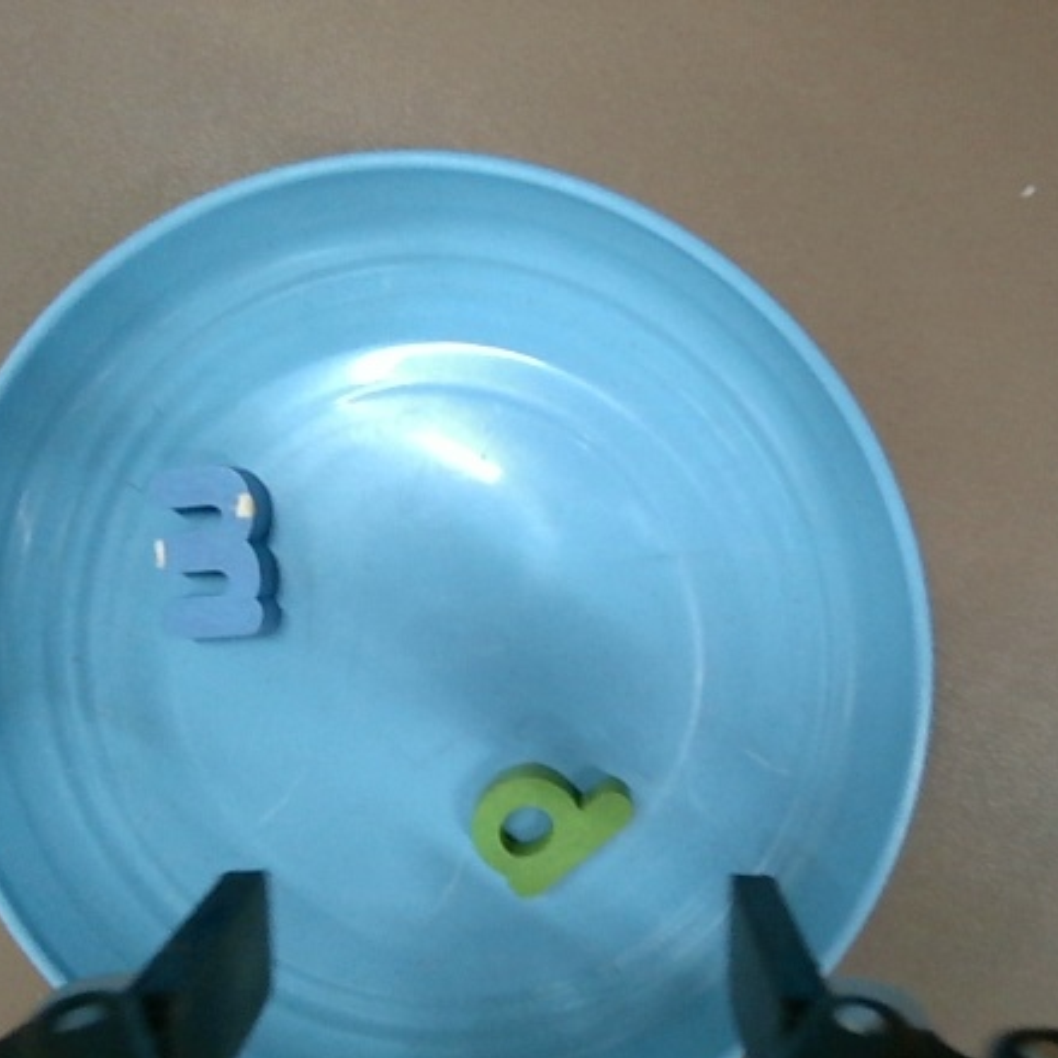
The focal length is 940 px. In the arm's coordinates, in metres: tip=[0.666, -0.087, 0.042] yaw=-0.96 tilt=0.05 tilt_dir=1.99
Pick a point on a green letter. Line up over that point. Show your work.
Green letter: pixel (549, 830)
Where the gripper would land: (515, 867)
Error right in the picture ≈ 0.007 m
Error up in the picture ≈ 0.006 m
Picture right, in the arm's axes = (cos(yaw), sin(yaw)) = (cos(-0.96), sin(-0.96)) = (0.574, -0.819)
Picture up, in the arm's axes = (-sin(yaw), cos(yaw)) = (0.819, 0.574)
Move = error right × picture right + error up × picture up = 0.007 × (0.574, -0.819) + 0.006 × (0.819, 0.574) = (0.009, -0.002) m
Target = tip + move = (0.666, -0.087) + (0.009, -0.002) = (0.675, -0.089) m
Length of the move = √(0.009² + (-0.002)²) = 0.009 m
Lined up to begin with (within 0.02 m)? 0.009 < 0.02, so yes
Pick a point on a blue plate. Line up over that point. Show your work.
Blue plate: pixel (431, 313)
Where the gripper would land: (515, 867)
Error right in the picture ≈ -0.015 m
Error up in the picture ≈ 0.117 m
Picture right, in the arm's axes = (cos(yaw), sin(yaw)) = (cos(-0.96), sin(-0.96)) = (0.574, -0.819)
Picture up, in the arm's axes = (-sin(yaw), cos(yaw)) = (0.819, 0.574)
Move = error right × picture right + error up × picture up = -0.015 × (0.574, -0.819) + 0.117 × (0.819, 0.574) = (0.087, 0.079) m
Target = tip + move = (0.666, -0.087) + (0.087, 0.079) = (0.753, -0.008) m
Length of the move = √(0.087² + 0.079²) = 0.118 m
Lined up to begin with (within 0.02 m)? 0.118 ≥ 0.02, so no
